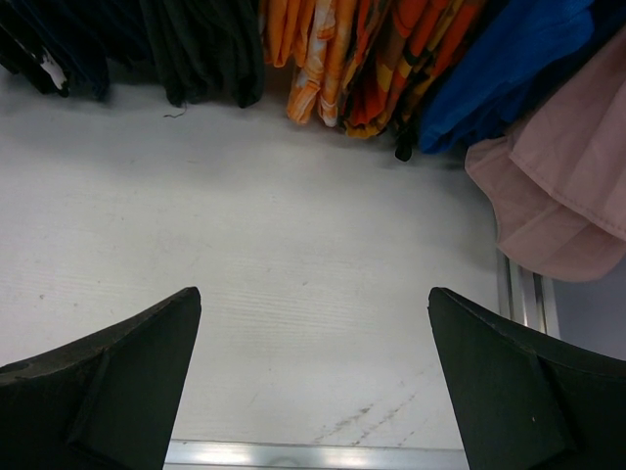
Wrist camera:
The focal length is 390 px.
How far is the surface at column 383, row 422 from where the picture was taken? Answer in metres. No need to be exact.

About 0.36 metres.

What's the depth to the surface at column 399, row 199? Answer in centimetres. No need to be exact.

About 44 centimetres.

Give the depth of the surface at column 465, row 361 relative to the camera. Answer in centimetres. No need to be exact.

About 11 centimetres.

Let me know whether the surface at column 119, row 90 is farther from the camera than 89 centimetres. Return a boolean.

False

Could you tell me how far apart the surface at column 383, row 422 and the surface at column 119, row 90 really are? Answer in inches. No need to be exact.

About 18 inches.

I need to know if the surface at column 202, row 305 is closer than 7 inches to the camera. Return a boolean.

False

